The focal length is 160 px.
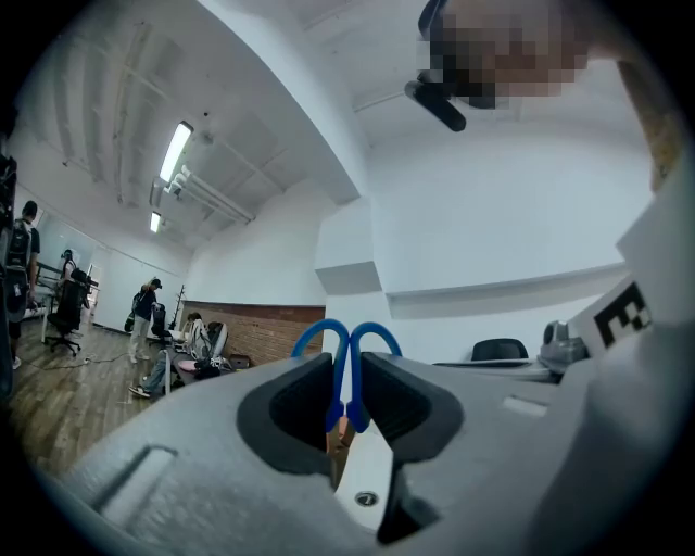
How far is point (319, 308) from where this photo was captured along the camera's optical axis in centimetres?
135.7

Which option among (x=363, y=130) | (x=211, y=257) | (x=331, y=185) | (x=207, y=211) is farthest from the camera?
(x=211, y=257)

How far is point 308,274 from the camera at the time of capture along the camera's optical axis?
135.4 cm

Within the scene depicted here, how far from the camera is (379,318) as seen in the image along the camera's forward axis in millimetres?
907

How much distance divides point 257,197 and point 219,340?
216.5cm

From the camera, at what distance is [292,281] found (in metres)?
1.420

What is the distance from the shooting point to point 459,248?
83.0 cm

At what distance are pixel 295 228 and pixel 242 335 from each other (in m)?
1.464

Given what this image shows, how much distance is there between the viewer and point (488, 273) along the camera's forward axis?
715 mm

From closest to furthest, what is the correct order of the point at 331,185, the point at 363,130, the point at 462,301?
the point at 462,301 < the point at 331,185 < the point at 363,130

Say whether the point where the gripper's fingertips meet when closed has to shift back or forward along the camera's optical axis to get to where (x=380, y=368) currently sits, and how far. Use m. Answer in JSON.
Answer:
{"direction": "back", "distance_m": 0.025}

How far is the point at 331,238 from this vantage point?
107.6 centimetres

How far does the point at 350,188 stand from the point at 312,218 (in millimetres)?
672

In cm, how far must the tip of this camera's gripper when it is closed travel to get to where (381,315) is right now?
84.0

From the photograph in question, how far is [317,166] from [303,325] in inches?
48.45

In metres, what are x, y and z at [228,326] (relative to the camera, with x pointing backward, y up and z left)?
(-2.011, -0.734, 1.694)

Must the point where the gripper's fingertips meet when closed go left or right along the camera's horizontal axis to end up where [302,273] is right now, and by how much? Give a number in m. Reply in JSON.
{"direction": "left", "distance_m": 0.388}

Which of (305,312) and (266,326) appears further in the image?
(266,326)

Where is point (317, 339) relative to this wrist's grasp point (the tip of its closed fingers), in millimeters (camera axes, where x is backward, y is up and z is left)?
(-1162, -468, 240)

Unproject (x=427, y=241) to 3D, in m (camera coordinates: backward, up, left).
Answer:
(-0.937, 0.209, -0.500)

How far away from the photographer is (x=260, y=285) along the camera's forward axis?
1.667 meters

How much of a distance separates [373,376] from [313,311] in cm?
134.9

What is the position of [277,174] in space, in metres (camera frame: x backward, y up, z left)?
(-1.929, 1.383, 0.935)

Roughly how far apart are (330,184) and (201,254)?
182.13 inches

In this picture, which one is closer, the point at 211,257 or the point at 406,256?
the point at 406,256

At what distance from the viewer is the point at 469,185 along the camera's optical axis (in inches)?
35.53

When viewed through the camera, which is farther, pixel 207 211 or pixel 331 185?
pixel 207 211
